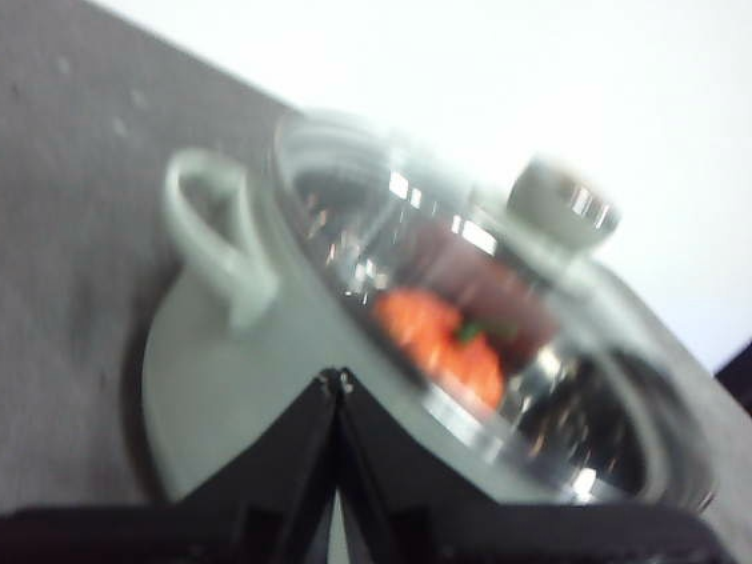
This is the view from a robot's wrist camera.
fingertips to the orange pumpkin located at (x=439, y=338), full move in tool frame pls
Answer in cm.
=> right 5.2 cm, then down 6.8 cm, then forward 15.5 cm
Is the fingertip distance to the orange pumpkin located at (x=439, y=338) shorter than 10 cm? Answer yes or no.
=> no
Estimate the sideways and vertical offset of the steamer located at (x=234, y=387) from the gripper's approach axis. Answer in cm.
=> left 3.7 cm, then down 4.8 cm
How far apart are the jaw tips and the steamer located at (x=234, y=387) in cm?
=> 9.9 cm
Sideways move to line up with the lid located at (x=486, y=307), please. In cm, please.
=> right 8.4 cm
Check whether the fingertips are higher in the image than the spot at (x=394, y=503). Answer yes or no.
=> yes
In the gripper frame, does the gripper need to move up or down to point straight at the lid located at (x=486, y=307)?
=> down
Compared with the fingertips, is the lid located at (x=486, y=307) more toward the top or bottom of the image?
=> top
